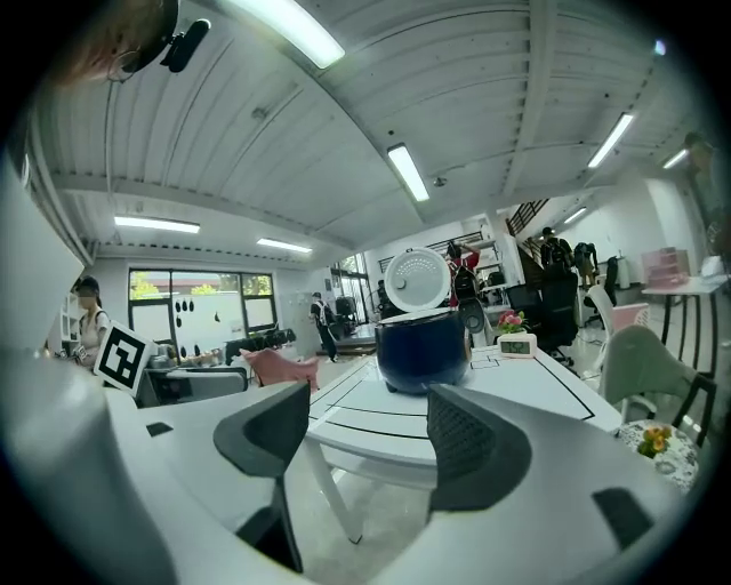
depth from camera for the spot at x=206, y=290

3.05 meters

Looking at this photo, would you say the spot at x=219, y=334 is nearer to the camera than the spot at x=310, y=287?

Yes

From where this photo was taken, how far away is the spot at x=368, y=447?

0.29 meters

